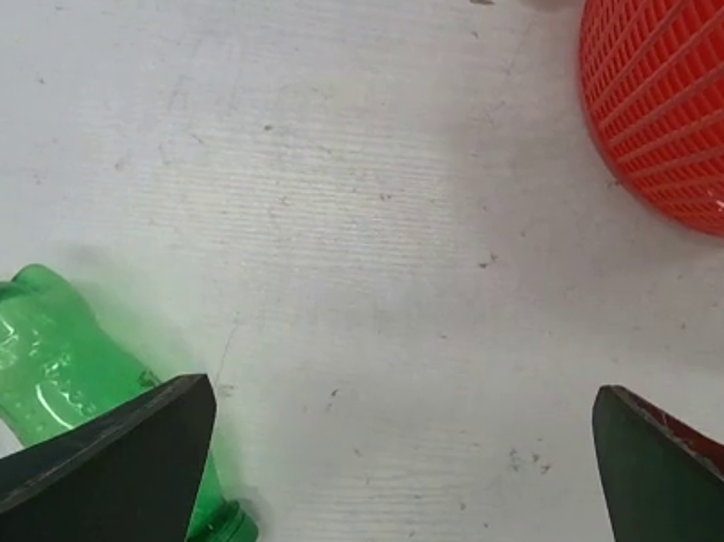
- Teleop check — nudging the hand 5 centimetres forward, would it still be short of the pale green plastic bottle at <33, 360>? (Y/N)
- Y
- teleop check: sideways distance from claw to the pale green plastic bottle at <33, 360>? Tell me briefly.
- Close to 15.9 centimetres to the left.
